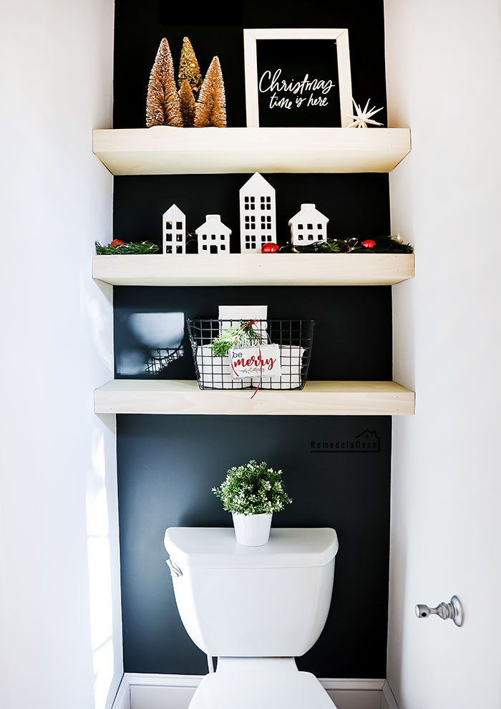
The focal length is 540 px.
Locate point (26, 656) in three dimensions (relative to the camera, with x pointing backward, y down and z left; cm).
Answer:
(-102, 57, 42)

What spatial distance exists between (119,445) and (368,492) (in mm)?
805

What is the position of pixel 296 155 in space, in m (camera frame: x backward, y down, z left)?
(-1.51, -0.55, -0.13)

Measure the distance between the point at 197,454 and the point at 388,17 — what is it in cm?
144

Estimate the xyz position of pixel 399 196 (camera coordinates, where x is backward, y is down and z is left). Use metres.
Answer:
(-1.56, -0.46, -0.43)

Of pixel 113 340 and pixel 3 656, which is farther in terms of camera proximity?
pixel 113 340

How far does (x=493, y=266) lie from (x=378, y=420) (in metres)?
0.84

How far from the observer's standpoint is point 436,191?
125 centimetres

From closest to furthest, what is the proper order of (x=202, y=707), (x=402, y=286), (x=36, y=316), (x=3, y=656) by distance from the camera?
(x=3, y=656), (x=36, y=316), (x=202, y=707), (x=402, y=286)

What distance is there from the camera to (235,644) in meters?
1.53

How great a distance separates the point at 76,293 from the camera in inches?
53.1

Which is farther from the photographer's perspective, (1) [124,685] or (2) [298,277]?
(1) [124,685]

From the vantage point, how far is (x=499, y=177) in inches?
36.0

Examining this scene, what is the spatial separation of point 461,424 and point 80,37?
4.26 feet

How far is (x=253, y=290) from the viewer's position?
1688 mm

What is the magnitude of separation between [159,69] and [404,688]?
1.85m

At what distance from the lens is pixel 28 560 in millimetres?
1044

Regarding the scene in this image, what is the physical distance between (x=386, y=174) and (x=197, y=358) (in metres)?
0.83

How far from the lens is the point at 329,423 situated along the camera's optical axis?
1704 millimetres

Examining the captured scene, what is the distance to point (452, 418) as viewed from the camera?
45.6 inches

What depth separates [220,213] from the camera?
66.3 inches

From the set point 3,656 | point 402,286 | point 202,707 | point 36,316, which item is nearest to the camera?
point 3,656

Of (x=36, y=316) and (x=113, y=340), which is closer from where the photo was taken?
(x=36, y=316)
